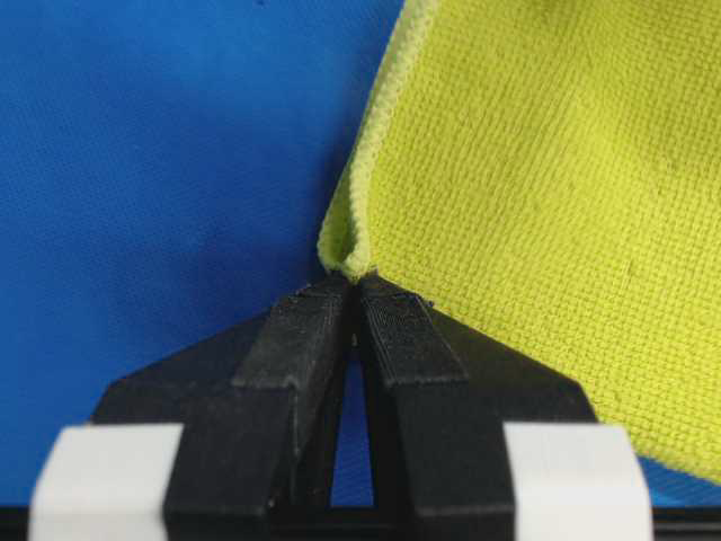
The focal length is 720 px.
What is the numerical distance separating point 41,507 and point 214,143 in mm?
97

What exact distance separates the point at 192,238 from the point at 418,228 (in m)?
0.050

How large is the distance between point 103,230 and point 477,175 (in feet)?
0.264

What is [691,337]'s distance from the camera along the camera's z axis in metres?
0.155

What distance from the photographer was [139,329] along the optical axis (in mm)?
139

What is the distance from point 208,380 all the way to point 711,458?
0.379 feet

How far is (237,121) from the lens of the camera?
0.149 metres

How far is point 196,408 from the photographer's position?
0.075 meters

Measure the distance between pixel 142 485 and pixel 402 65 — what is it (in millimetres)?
120

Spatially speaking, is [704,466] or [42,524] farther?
[704,466]

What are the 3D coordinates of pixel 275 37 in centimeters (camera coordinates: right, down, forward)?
(-1.5, -4.9, 15.4)

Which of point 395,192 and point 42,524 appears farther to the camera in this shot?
point 395,192

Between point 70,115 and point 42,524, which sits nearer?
point 42,524

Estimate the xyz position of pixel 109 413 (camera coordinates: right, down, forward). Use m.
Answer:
(-0.025, 0.015, 0.074)

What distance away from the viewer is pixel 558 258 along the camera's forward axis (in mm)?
157

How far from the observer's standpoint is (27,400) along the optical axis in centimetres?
13.6

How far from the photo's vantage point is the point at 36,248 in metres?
0.144

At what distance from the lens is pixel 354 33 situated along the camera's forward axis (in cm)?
15.3

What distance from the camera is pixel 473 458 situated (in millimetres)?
68

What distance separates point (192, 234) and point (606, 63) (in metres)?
0.100

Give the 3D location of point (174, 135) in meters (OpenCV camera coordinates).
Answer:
(-0.036, -0.027, 0.149)
